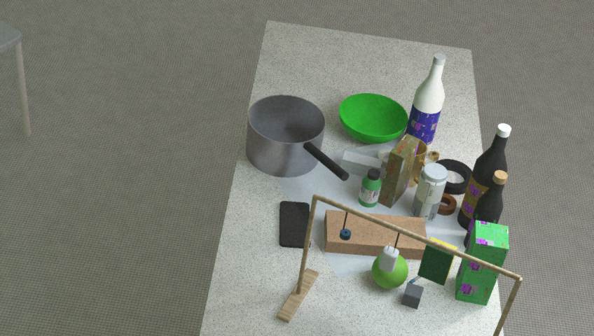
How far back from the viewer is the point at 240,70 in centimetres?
390.7

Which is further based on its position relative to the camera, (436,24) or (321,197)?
(436,24)

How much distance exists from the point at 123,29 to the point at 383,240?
237.2 centimetres

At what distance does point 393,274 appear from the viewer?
1942 mm

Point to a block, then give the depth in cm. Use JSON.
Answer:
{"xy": [359, 163], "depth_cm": 224.6}

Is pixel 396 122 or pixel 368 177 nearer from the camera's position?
pixel 368 177

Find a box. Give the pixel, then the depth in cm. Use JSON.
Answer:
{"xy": [398, 170], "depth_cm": 210.9}

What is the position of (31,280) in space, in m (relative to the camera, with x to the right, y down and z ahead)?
(-0.870, 0.369, 2.887)

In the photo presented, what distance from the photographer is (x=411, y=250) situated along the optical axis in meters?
2.049

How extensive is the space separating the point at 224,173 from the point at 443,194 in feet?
4.368

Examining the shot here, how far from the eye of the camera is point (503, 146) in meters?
2.014

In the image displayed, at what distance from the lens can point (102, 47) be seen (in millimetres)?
3915

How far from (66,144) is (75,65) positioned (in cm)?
52.8

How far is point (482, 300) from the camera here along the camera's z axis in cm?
197.6

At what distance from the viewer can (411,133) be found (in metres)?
2.315

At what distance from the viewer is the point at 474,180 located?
2078mm

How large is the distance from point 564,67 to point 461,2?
677 mm

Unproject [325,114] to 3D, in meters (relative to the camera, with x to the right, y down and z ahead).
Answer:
(0.079, -0.149, 2.451)

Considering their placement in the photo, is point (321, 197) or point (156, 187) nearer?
point (321, 197)
